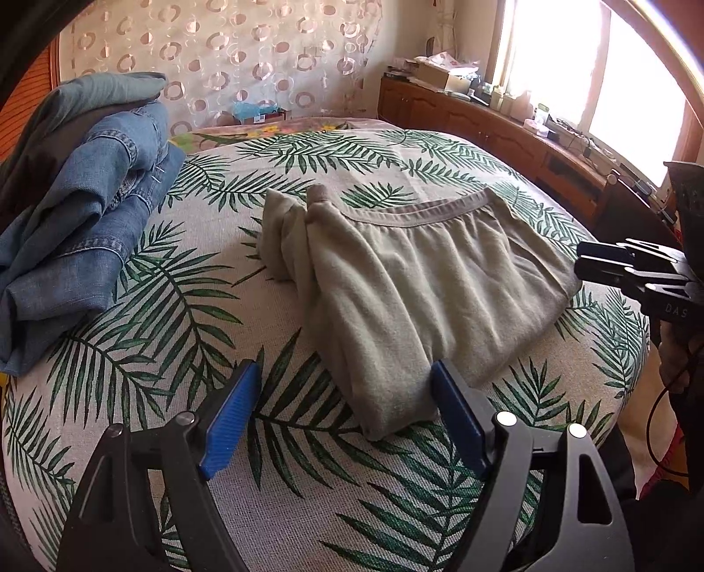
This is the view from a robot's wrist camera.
Tell me how far into the scene point 448,144 sits, measured from the camera. (in cm) Round it. Don't use digits.
Answer: Thirty-eight centimetres.
In the actual world, point 353,237 is how far from point 566,218 in cm? Round it. Don't use digits.
Answer: Thirty-four centimetres.
Along the viewing direction, how far away is point 427,385 in cm? Round it. Don't use digits.
Answer: Eleven centimetres.
What's the extra depth of point 566,218 beyond point 353,237 in cm? Round it. Don't use digits.
Answer: Fourteen centimetres.
